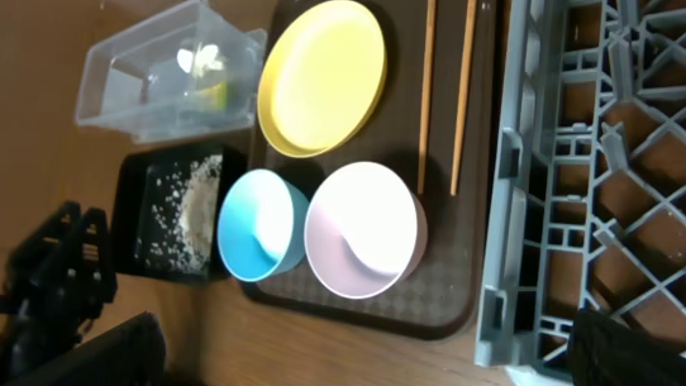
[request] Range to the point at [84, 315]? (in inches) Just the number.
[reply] 15.2
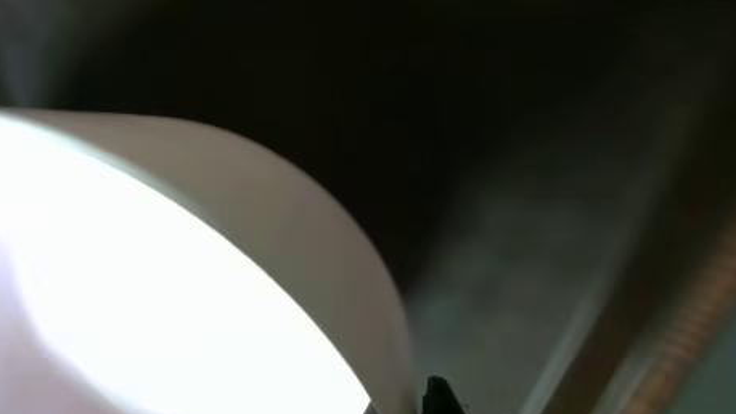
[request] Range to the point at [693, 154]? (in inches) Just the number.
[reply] 5.1
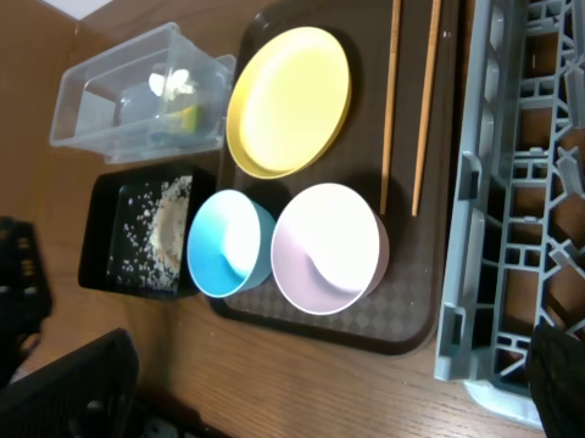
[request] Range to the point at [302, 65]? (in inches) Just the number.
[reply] 18.5
